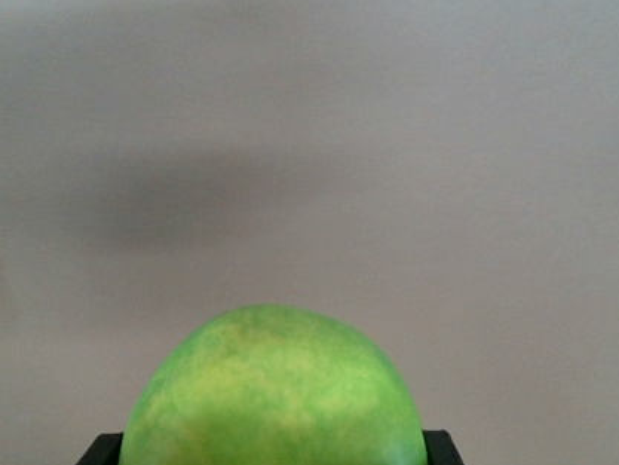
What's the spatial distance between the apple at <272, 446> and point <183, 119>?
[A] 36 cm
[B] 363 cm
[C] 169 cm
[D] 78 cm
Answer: A
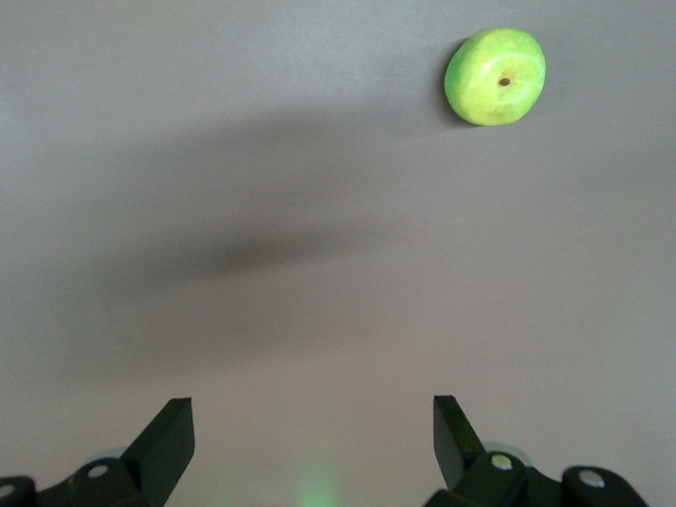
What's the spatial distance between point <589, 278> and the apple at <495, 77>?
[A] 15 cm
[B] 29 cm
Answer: B
